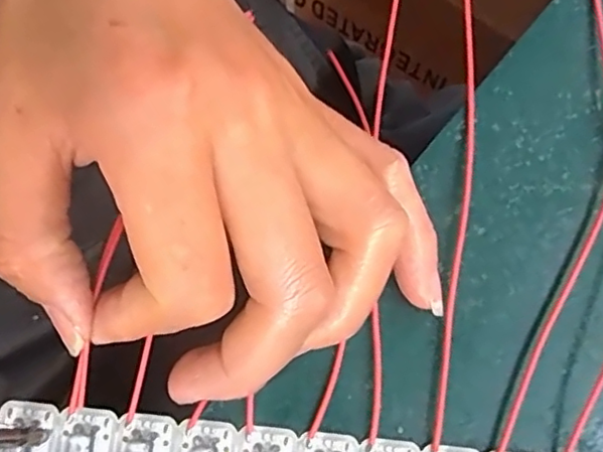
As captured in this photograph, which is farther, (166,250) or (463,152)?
(463,152)

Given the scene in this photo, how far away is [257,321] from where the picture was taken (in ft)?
0.445

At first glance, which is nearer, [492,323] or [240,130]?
[240,130]

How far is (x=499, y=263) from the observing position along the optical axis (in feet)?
0.554

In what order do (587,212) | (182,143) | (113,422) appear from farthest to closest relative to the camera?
(587,212)
(113,422)
(182,143)

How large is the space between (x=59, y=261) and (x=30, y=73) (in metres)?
0.041

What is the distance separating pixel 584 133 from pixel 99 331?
142 millimetres

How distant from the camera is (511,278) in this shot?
0.552ft

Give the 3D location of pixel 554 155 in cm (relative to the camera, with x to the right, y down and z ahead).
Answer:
(6.9, -1.9, 17.7)

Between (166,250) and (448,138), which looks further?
(448,138)

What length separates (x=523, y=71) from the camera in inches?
7.33

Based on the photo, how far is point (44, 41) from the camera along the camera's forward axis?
0.429 feet

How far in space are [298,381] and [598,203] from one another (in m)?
0.095

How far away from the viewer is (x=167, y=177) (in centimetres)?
12.0

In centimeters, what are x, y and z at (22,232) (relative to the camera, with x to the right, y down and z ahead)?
(-6.3, 0.1, 13.9)

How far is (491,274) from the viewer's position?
0.168 metres

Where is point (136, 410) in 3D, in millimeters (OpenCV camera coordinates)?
(-41, 46, 152)

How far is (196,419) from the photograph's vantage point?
0.500 feet

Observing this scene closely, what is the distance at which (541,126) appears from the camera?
0.589ft

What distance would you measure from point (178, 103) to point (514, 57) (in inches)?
4.36

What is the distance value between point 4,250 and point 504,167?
0.429 ft

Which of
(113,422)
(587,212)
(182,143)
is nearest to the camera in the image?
(182,143)

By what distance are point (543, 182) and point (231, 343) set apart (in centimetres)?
9.7
